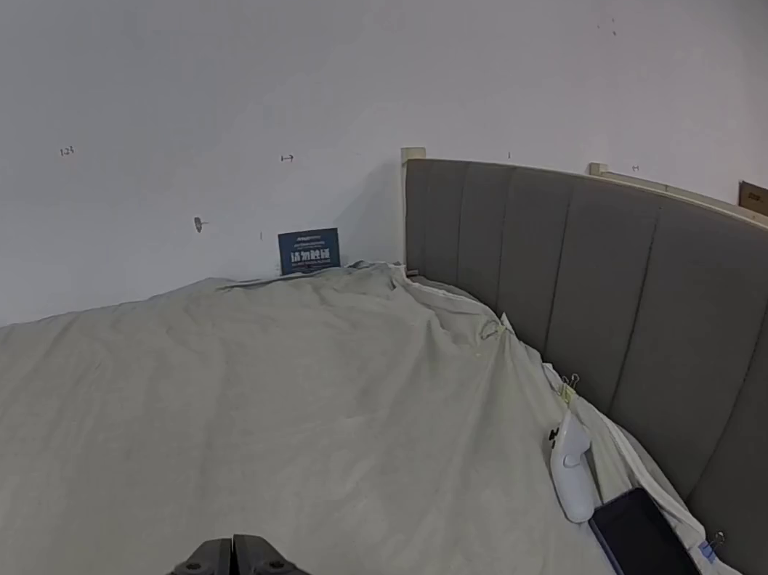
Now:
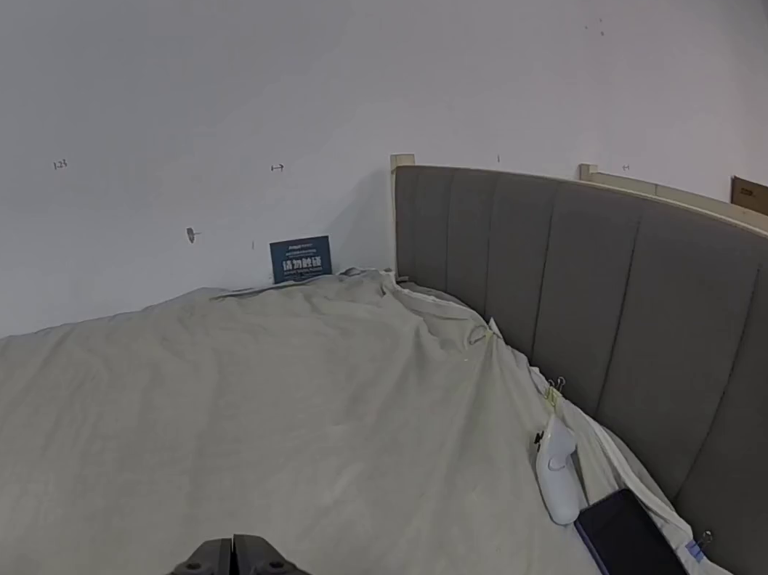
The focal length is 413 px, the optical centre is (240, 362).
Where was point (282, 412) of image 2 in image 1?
[292, 404]
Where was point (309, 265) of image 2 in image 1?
[318, 257]
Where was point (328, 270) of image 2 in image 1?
[336, 262]
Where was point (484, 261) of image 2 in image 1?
[497, 255]
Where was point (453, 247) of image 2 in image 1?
[464, 242]
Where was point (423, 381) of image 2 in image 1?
[435, 375]
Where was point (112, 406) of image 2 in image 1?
[118, 396]
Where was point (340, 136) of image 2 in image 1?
[351, 128]
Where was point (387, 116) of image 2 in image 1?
[398, 109]
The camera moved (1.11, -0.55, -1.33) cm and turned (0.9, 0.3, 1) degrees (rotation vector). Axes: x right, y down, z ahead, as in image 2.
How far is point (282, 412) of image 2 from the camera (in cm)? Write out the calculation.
Match in image 1: (292, 404)
Lens distortion: small
With the camera's turn undone = (292, 404) rotated by (-0.9, -0.3, -1) degrees = (291, 410)
Parallax in x = 291 − 282 = 9 px, too small to triangulate
Depth ≈ 58.1 cm
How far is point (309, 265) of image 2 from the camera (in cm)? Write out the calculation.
Match in image 1: (318, 257)
Lens distortion: small
With the camera's turn undone = (318, 257) rotated by (-0.9, -0.3, -1) degrees = (314, 263)
Parallax in x = 314 − 309 = 5 px, too small to triangulate
Depth ≈ 121.4 cm
